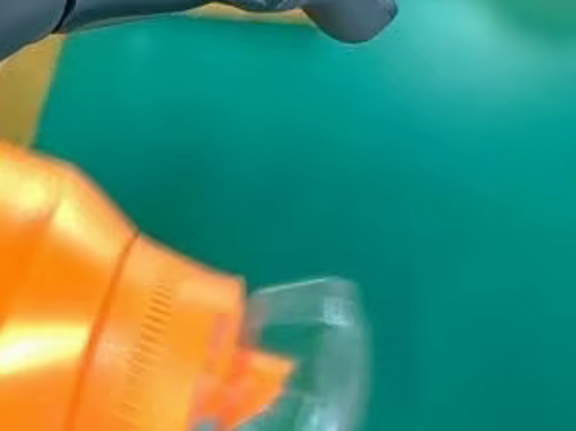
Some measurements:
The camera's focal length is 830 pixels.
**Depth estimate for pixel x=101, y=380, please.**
162 millimeters

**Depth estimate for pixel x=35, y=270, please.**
161 millimeters

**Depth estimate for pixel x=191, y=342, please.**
169 millimeters

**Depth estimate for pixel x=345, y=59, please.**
332 millimeters

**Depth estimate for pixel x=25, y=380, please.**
157 millimeters

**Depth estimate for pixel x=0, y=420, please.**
156 millimeters

